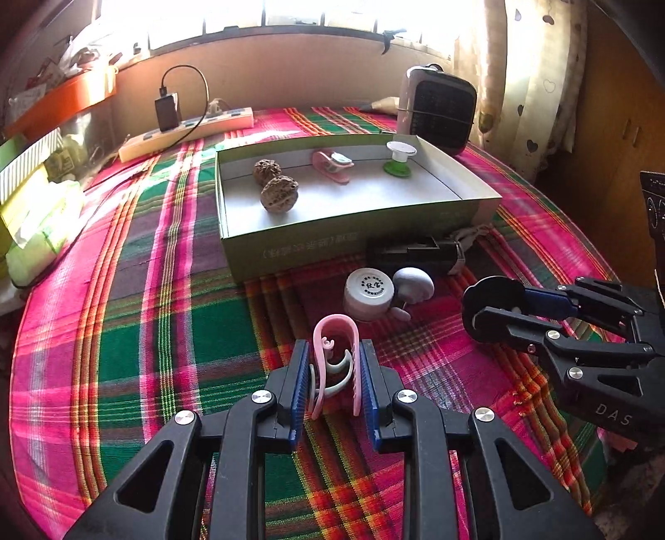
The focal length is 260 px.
need width of the white cap located at x=370, y=289
Answer: approximately 2.5 centimeters
What's the distance between the green box located at x=442, y=205 and the white cap located at x=370, y=289?
Answer: approximately 9.1 centimeters
What's the depth to the white cap located at x=370, y=289?
Answer: approximately 13.5 centimeters
What distance separates the pink clip located at x=331, y=325 from the camera?
Answer: approximately 12.1 centimeters
Estimate the camera's range to the green box located at x=442, y=205.
Answer: approximately 16.9 centimeters
